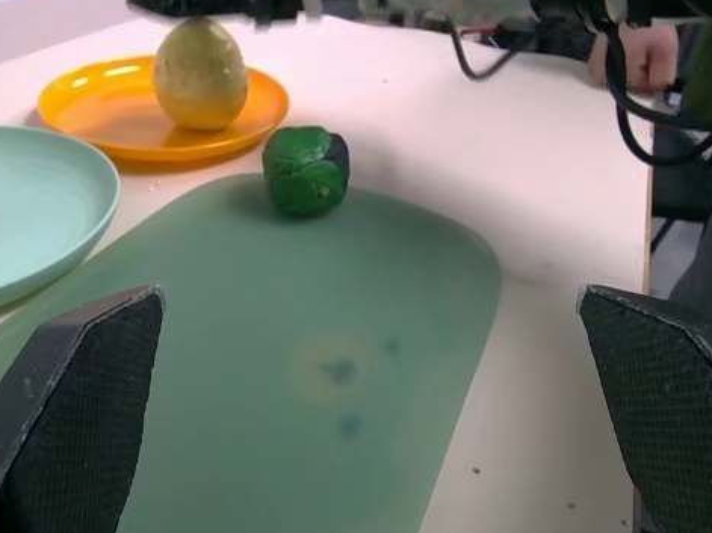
Is the pear near (200, 74) in excess of 30 inches from the lens?
[A] No [B] Yes
Answer: [A] No
If I'm looking through this camera, how far away is point (623, 408)?
[A] 0.9 inches [B] 1.8 inches [C] 3.6 inches
Answer: [C] 3.6 inches
Check: point (339, 400) nearer than 5.3 inches to camera?
[A] No [B] Yes
Answer: [A] No
